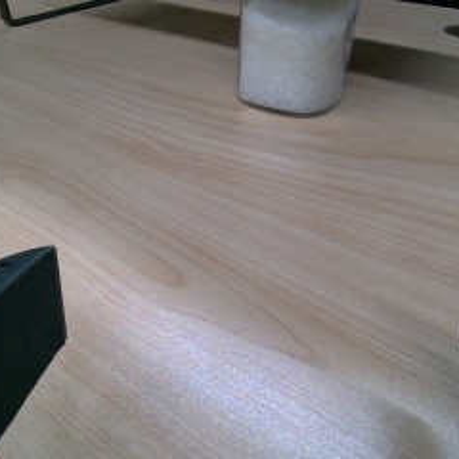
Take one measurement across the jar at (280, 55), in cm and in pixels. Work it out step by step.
Physical size ≈ 8.3 cm
Endpoints: (239, 54), (346, 58)
Apparent size = √((346 − 239)² + (58 − 54)²) = 107 px
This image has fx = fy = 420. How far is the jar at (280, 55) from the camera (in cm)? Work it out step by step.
Depth = focal length × physical size / apparent size = 420 × 8.3 / 107 = 32.6 cm
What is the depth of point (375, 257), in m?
0.207
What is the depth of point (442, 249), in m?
0.212
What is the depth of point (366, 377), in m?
0.156
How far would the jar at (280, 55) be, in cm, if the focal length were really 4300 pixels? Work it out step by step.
Depth = focal length × physical size / apparent size = 4300 × 8.3 / 107 = 333.6 cm
